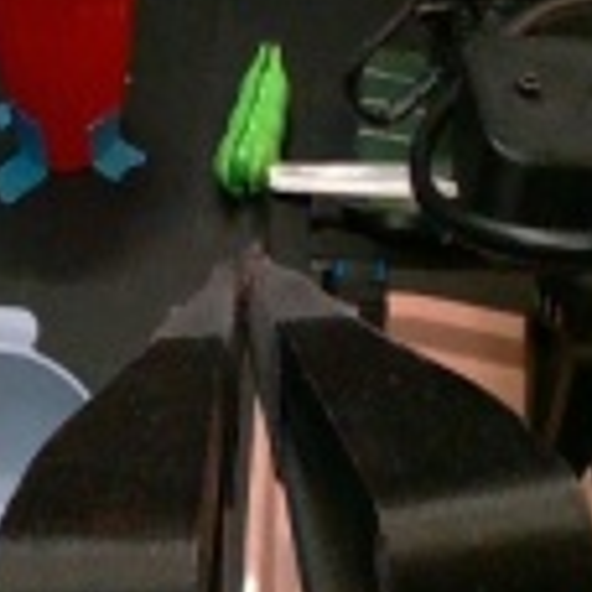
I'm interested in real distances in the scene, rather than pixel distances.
Operator: Straight-line distance, the spot at (579,199) to the spot at (584,179)?
Robot: 0.5 centimetres.
Operator: Which of the spot at (251,516) or the spot at (527,589) is the shorter distance from the camera?
Robot: The spot at (527,589).
Operator: What's the camera depth reading for the spot at (584,179)?
Robot: 24.3 centimetres.
